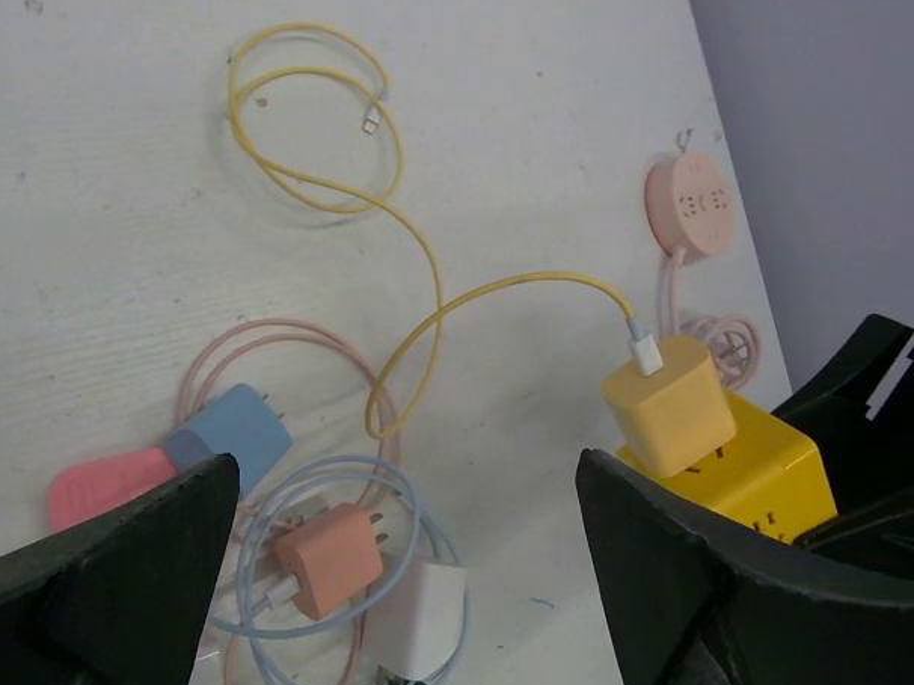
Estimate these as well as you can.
Question: In a NumPy image array indexed as img[row, col] with row 0 at the top, is the row index of the white adapter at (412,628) smaller than that of the blue socket block at (239,424)?
Answer: No

Question: If this photo were flipped left-to-right, would the white adapter be to the right or left of the blue socket block at (239,424)?
Answer: Left

Question: After a quarter turn clockwise of the image, which of the white adapter or the blue socket block at (239,424) lies closer to the right edge?
Answer: The blue socket block

Question: If a laser pointer's dot moved from the white adapter to the blue socket block at (239,424) on a screen displaying this picture, would it travel left or right?
Answer: Left

